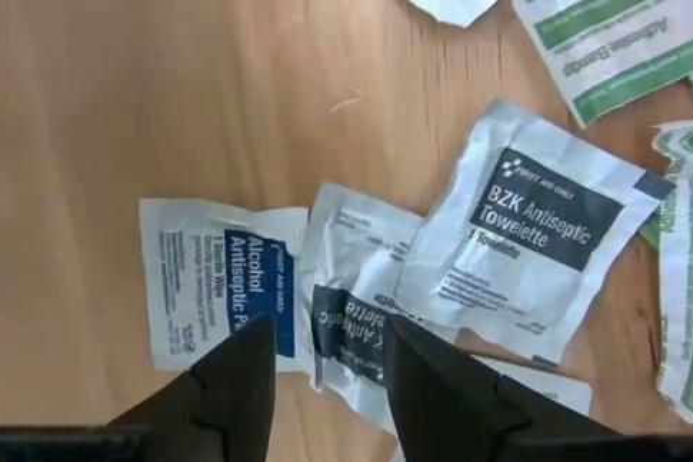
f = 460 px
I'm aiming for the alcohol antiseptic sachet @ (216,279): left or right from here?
left
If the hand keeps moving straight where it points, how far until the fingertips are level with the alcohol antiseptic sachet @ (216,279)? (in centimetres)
1.9
